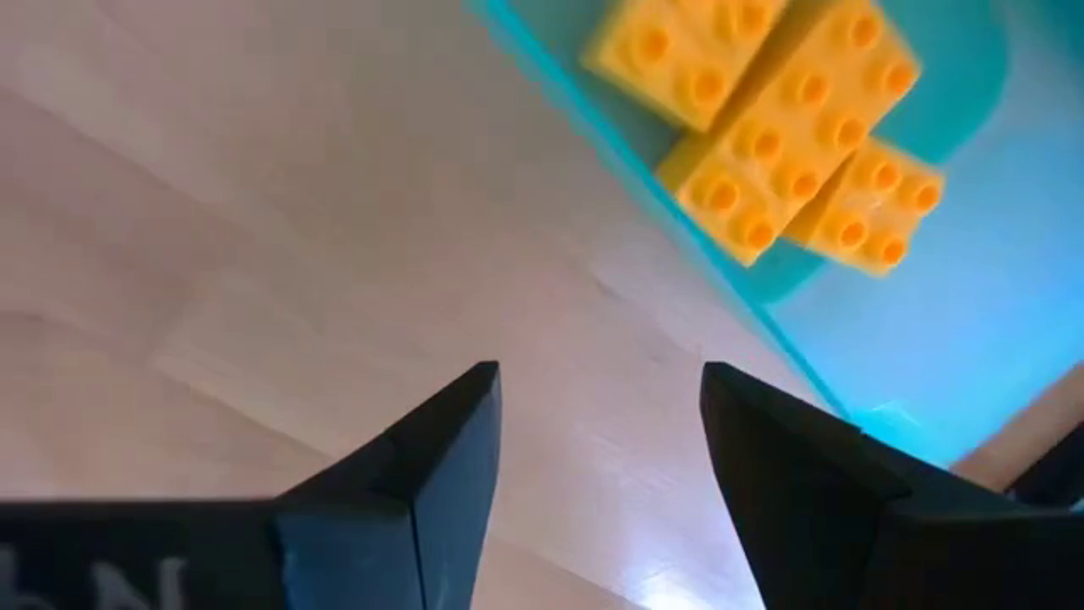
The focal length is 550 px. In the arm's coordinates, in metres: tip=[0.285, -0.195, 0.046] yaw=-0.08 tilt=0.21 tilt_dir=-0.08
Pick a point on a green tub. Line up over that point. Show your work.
Green tub: at (949, 255)
Going straight down, the gripper lands at: (534, 295)
Gap right in the image ≈ 0.151 m
Gap up in the image ≈ 0.004 m
Image right, in the arm's axes = (cos(yaw), sin(yaw)) = (cos(-0.08), sin(-0.08)) = (0.997, -0.080)
Image up, in the arm's axes = (-sin(yaw), cos(yaw)) = (0.080, 0.997)
Move = gap right × image right + gap up × image up = 0.151 × (0.997, -0.080) + 0.004 × (0.080, 0.997) = (0.151, -0.008) m
New position = tip + move = (0.285, -0.195) + (0.151, -0.008) = (0.436, -0.203) m
Length of the move = √(0.151² + (-0.008)²) = 0.151 m
Lined up before moving (within 0.02 m)? 0.151 ≥ 0.02, so no
